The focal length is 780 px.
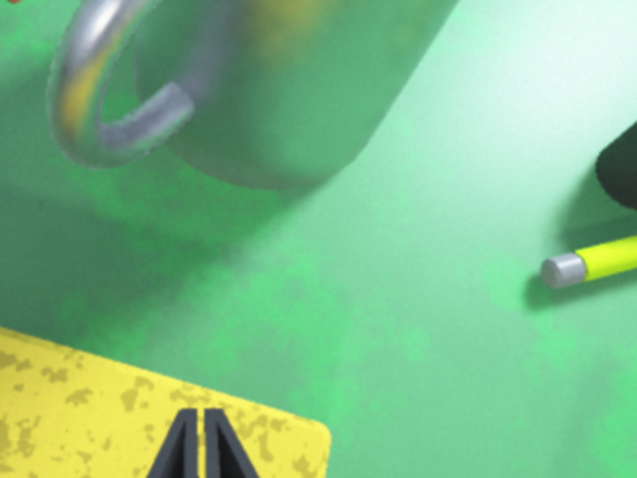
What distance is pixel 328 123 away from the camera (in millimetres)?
175

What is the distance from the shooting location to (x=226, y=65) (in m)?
0.158

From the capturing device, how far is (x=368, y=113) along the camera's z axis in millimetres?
180

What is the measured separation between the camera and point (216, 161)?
19.1cm

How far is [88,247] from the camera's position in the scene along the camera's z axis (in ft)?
0.598

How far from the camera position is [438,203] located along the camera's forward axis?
0.699 ft

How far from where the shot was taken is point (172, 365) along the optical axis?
177mm

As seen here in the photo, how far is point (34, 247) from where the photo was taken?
0.179 meters

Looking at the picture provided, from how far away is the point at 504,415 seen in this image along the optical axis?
19.4 cm
